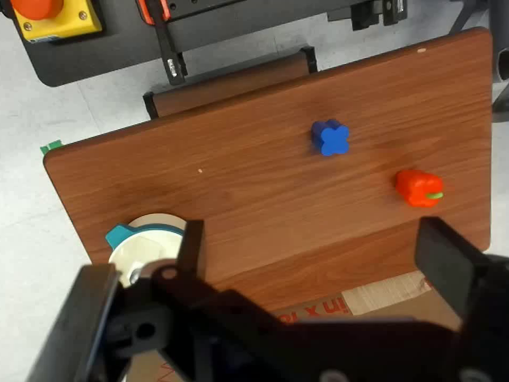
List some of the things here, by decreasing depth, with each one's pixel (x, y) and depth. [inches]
red bell pepper: [418, 188]; 20.7 in
white and teal pot: [148, 238]; 19.8 in
blue flower-shaped block: [330, 137]; 18.9 in
yellow emergency stop box: [76, 17]; 16.7 in

